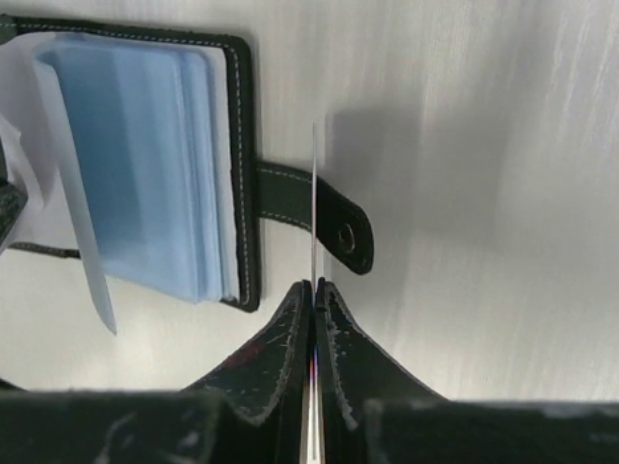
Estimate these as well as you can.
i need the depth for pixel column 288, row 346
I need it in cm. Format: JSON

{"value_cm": 9.5}

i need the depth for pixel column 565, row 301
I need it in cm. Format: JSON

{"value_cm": 14.9}

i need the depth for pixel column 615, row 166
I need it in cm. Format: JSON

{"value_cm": 12.8}

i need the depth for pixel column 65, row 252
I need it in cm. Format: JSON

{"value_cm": 25.2}

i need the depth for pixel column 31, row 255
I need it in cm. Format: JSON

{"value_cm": 27.2}

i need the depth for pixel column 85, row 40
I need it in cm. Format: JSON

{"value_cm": 18.1}

